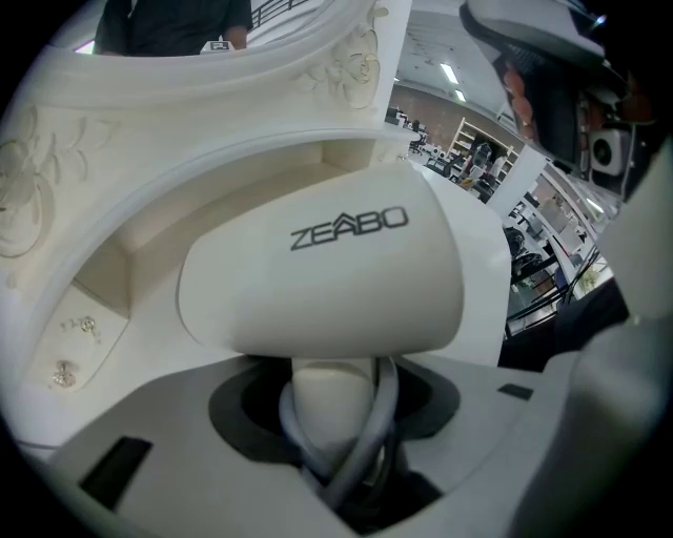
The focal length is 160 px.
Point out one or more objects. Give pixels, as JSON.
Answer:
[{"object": "white hair dryer", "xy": [326, 274]}]

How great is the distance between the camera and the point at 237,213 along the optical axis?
0.173m

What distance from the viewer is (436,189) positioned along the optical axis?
0.297 metres
